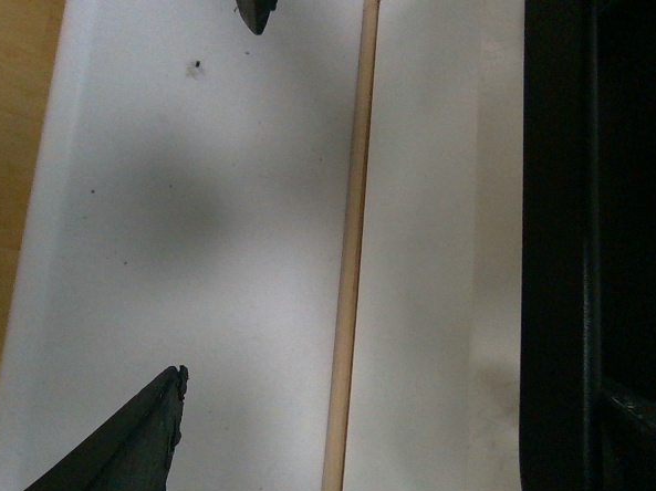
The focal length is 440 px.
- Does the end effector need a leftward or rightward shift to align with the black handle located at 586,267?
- Right.
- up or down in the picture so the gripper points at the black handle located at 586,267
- Up.
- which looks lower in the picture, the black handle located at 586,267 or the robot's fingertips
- The robot's fingertips.
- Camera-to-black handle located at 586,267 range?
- Around 8.1 cm.
